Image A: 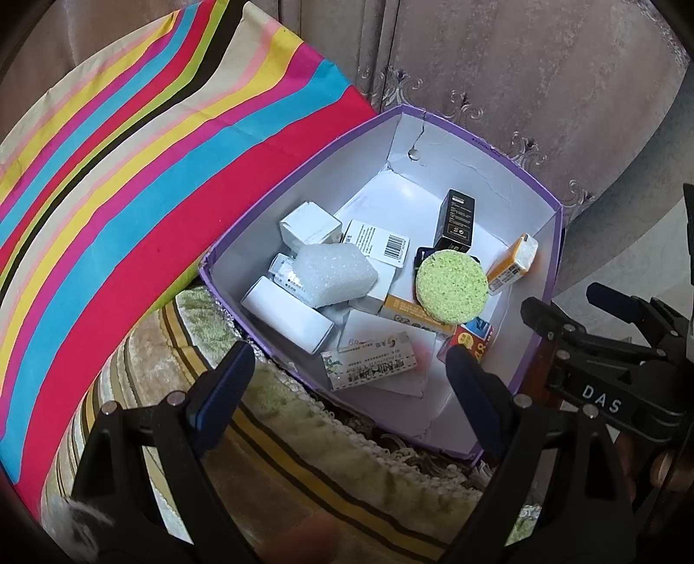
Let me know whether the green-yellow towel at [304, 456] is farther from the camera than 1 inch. yes
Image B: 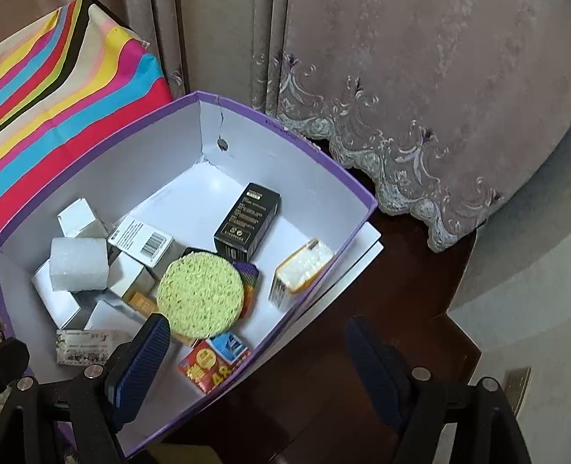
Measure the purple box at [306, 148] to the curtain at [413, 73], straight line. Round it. 24 inches
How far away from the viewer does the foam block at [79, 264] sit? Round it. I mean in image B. 7 inches
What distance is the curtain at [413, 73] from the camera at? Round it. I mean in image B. 23 inches
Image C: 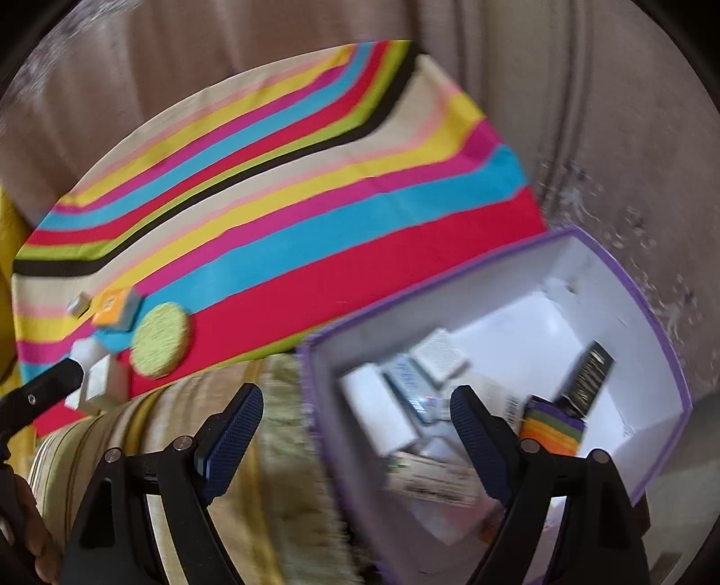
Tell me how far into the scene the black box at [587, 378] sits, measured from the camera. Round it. 8 inches
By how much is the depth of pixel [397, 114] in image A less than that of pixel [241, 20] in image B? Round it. 16 inches
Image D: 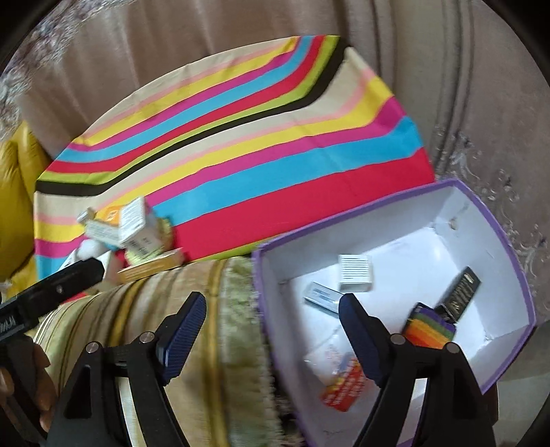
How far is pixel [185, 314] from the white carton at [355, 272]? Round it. 8 inches
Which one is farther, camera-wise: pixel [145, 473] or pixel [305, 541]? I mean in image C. pixel [305, 541]
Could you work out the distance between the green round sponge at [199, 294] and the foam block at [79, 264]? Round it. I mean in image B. 5 inches
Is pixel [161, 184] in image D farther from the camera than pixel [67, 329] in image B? yes
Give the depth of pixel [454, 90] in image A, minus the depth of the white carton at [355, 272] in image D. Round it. 18 inches
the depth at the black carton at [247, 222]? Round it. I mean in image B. 11 inches
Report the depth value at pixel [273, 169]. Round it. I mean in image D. 11 inches
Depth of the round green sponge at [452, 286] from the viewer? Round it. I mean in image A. 10 inches
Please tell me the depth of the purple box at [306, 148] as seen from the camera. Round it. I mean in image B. 10 inches
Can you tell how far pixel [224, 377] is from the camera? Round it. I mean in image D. 4 inches
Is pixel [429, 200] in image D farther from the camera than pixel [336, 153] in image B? no
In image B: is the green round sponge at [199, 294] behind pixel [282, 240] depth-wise no
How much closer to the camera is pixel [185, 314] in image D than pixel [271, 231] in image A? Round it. 6 inches
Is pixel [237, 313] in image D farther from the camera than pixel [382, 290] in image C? no
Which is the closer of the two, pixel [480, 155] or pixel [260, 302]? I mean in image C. pixel [260, 302]
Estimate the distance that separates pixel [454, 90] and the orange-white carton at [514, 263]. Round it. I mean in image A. 31 inches
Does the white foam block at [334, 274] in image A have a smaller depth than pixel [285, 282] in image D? yes
